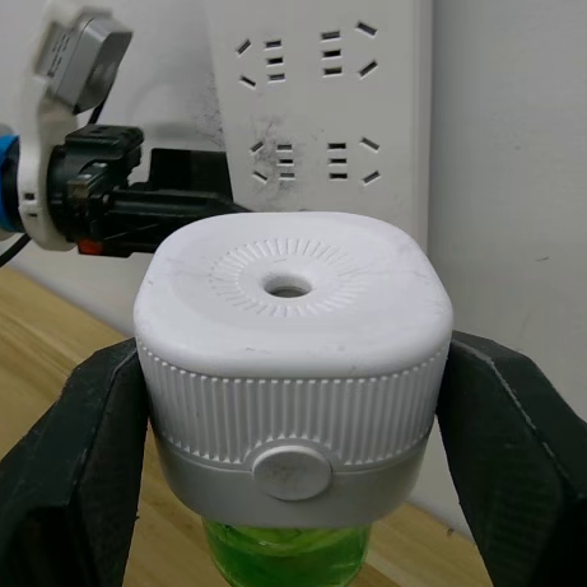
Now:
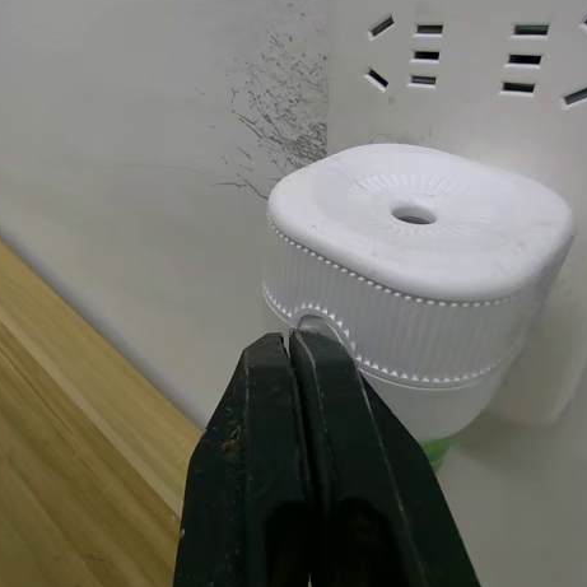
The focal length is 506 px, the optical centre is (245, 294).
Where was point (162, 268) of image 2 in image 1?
hidden
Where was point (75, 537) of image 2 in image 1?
[140, 492]
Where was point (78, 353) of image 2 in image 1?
hidden
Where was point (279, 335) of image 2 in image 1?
on the gripper
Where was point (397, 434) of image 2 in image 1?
on the gripper
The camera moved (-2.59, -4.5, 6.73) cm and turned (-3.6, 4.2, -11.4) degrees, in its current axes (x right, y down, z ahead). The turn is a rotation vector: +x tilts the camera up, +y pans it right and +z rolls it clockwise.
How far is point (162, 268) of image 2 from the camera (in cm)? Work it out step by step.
In image 1: hidden, so can't triangulate
Estimated depth ≈ 32.1 cm
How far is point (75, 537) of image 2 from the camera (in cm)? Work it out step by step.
In image 1: (140, 492)
Lens distortion: small
With the camera's turn undone = (140, 492) rotated by (3.6, -4.2, 11.4) degrees = (69, 432)
Parallax in y = 432 - 537 = -105 px
Pixels from centre = 432 - 294 = 138 px
Depth = (focal length * move down - pixels from centre * move ahead) / parallax = (506 * (-4.5) - 138 * 6.73) / (-105) = (-2277 - 928.74) / (-105) = -3205.74 / (-105) = 30.5 cm
